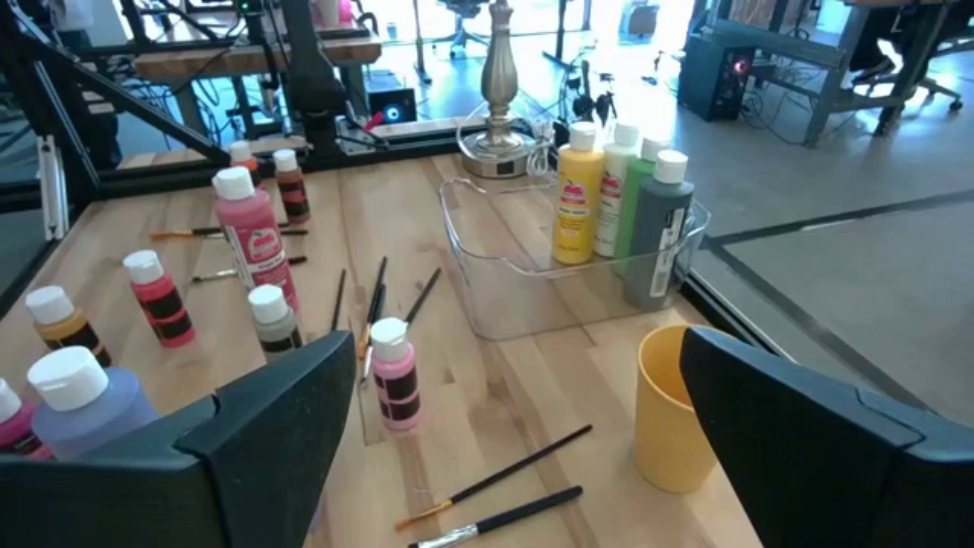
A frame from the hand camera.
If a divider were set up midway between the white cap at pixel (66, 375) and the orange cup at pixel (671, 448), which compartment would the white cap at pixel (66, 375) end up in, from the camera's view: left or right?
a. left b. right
a. left
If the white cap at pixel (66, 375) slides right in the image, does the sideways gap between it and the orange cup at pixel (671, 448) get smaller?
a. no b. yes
b. yes
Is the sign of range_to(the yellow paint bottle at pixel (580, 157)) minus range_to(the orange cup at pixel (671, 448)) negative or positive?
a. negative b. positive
b. positive
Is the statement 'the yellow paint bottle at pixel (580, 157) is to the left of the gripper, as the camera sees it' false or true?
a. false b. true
a. false
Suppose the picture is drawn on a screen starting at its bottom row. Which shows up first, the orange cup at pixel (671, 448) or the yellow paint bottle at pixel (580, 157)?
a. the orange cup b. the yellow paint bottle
a. the orange cup
